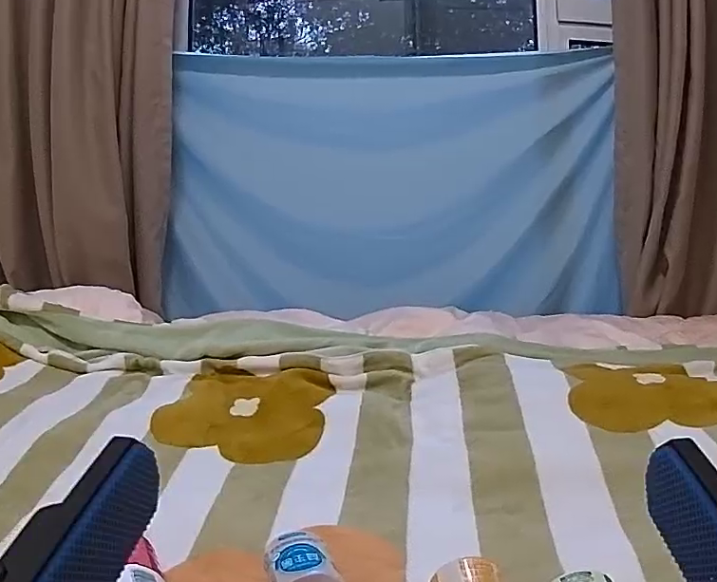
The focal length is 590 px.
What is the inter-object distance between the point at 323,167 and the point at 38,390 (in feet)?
2.510

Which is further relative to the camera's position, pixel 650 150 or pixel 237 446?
pixel 650 150

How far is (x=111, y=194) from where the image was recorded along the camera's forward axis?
3.772 feet

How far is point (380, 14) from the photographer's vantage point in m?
1.227

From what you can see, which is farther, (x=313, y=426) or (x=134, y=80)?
(x=134, y=80)

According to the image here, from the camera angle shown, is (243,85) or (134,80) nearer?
(134,80)

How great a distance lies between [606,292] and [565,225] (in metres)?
0.196

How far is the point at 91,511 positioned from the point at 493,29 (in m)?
1.347

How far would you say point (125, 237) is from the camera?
1.208 metres

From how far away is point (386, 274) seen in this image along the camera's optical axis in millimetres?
1329

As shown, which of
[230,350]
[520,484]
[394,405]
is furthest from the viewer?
[230,350]

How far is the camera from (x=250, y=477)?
0.639m

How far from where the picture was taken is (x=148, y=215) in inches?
48.25

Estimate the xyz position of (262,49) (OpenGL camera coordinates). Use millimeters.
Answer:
(-228, 553, -1258)

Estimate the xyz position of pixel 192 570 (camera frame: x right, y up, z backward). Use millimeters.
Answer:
(-157, -257, -482)

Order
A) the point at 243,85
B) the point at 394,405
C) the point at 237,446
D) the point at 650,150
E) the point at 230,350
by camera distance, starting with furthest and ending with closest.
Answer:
1. the point at 243,85
2. the point at 650,150
3. the point at 230,350
4. the point at 394,405
5. the point at 237,446

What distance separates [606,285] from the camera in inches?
51.92

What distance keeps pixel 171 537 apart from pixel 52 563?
0.518 m

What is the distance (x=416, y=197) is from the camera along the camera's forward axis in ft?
4.240

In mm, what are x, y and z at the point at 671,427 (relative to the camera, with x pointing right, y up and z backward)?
(382, -172, -631)

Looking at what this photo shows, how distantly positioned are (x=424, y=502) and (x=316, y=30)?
41.80 inches

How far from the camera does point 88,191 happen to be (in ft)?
3.703

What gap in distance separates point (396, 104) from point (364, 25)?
0.206 m
